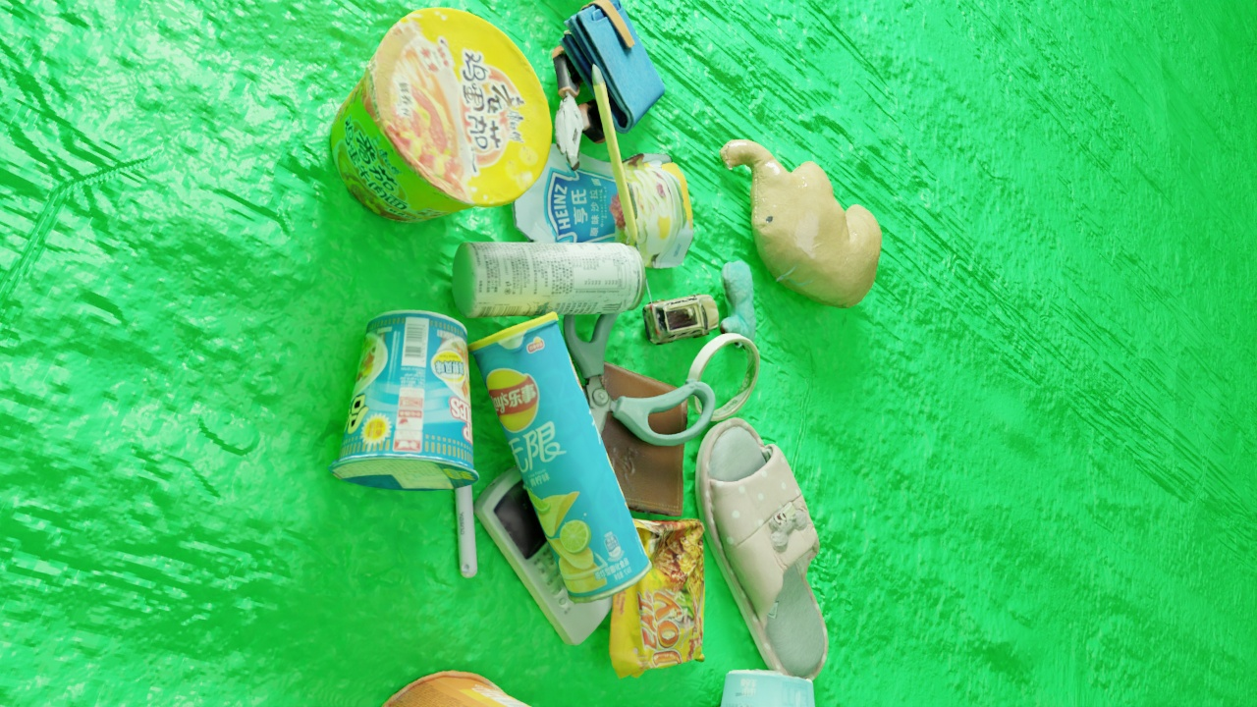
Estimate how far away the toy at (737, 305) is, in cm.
88.9
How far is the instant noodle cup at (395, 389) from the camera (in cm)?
62.4
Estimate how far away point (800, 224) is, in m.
0.906
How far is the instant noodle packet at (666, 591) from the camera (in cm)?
76.6
